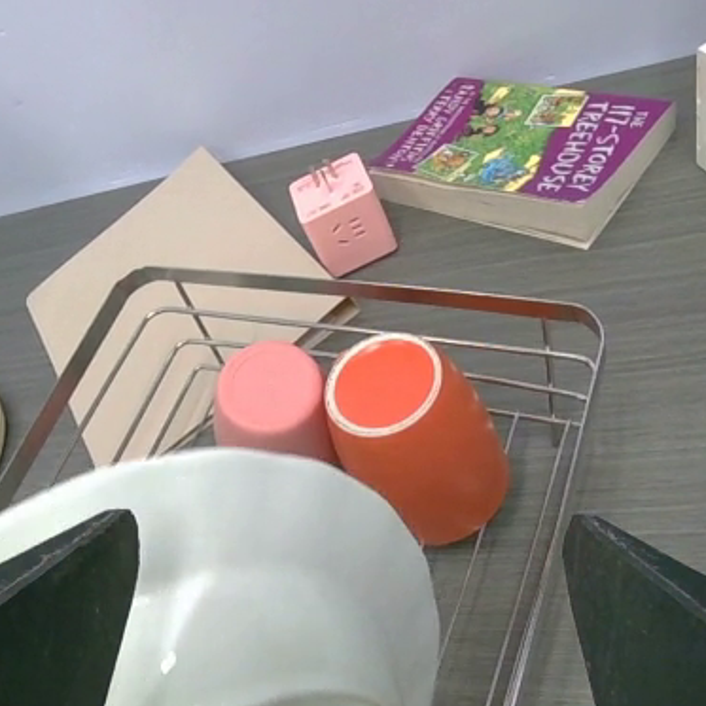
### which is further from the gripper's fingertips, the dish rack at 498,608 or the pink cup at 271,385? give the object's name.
The dish rack.

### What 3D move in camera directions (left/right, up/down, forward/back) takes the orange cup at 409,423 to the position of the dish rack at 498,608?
Right: 53 millimetres; down: 98 millimetres; forward: 73 millimetres.

